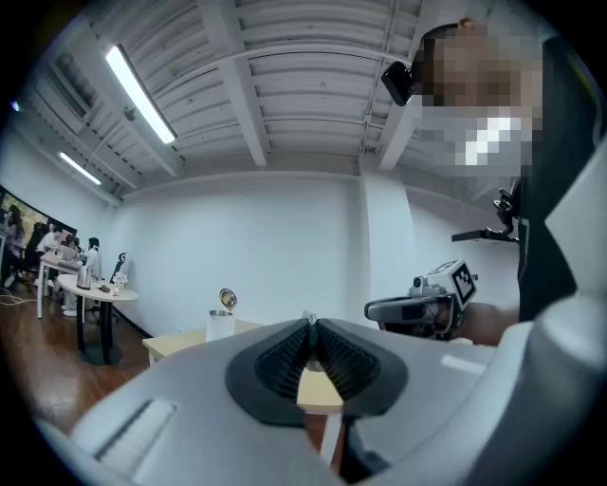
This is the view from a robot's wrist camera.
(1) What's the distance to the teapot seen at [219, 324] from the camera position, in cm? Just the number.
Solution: 64.3
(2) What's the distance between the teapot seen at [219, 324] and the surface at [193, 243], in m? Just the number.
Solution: 1.398
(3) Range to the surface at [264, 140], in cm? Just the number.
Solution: 145.7
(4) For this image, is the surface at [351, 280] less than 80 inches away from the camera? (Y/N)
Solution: Y
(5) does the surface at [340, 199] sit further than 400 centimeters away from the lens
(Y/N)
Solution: N
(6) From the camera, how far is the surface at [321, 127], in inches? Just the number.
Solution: 52.8
